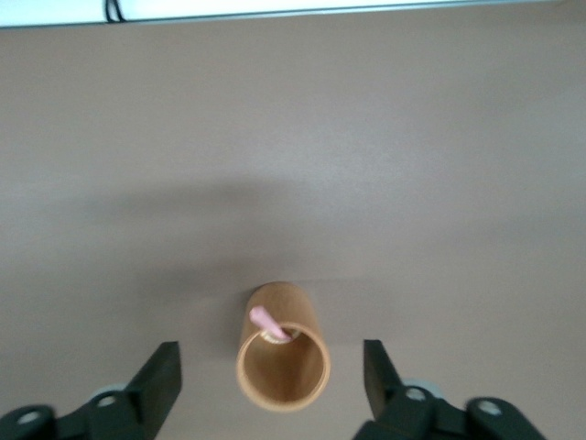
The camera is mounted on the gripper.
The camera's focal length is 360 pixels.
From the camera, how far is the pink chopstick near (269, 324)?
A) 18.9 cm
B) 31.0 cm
B)
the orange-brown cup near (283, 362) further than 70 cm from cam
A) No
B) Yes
A)
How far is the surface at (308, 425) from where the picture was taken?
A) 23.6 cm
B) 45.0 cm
B)
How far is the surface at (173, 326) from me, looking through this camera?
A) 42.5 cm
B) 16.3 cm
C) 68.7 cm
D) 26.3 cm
A)
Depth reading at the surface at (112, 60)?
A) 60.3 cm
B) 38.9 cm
B)
